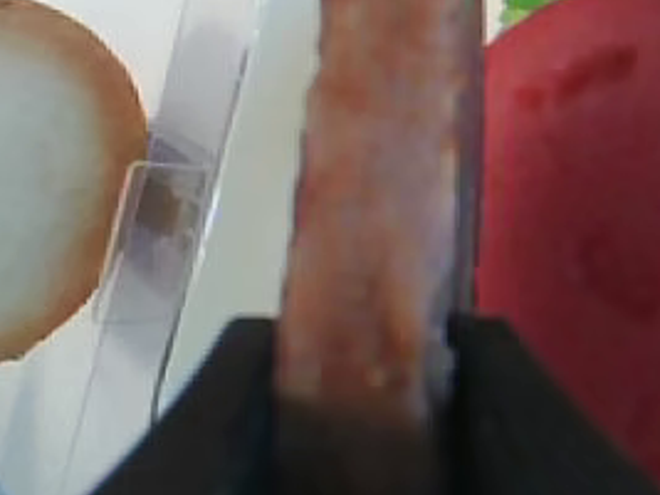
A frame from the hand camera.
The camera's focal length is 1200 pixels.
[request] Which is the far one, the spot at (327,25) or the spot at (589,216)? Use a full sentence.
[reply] Depth comparison of the spot at (327,25) and the spot at (589,216): the farther is the spot at (589,216).
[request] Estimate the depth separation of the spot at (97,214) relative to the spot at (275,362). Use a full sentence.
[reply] The additional distance from the camera to the spot at (97,214), beyond the spot at (275,362), is 0.209 m.
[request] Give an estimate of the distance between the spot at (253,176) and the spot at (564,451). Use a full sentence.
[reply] The distance separating the spot at (253,176) and the spot at (564,451) is roughly 0.179 m.
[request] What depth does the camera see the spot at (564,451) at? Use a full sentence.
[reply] Looking through the camera, the spot at (564,451) is about 0.092 m away.
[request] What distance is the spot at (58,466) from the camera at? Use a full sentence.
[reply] From the look of it, the spot at (58,466) is 0.365 m from the camera.
